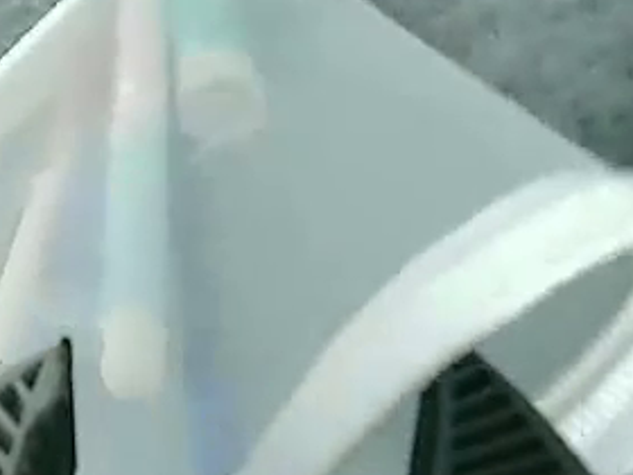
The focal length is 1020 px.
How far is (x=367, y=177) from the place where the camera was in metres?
0.284

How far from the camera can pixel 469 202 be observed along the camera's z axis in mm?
284

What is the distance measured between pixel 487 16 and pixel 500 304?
0.190 meters

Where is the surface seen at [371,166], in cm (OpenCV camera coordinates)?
(1.5, -2.0, 28.5)

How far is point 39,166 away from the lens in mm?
277

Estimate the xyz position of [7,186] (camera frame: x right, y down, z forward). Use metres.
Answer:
(-0.085, -0.014, 0.276)

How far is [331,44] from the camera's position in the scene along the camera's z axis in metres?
0.296

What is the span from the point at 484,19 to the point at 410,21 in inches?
0.81

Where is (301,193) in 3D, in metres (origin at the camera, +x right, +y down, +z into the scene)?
(-0.004, -0.012, 0.280)

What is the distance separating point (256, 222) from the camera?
27.5cm

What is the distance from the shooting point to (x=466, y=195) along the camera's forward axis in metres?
0.284

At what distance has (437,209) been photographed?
281mm

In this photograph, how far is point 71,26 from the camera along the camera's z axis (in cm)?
28.7

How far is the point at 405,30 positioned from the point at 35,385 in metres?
0.201

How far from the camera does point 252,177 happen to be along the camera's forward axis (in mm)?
281

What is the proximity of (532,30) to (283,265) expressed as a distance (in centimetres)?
9.9
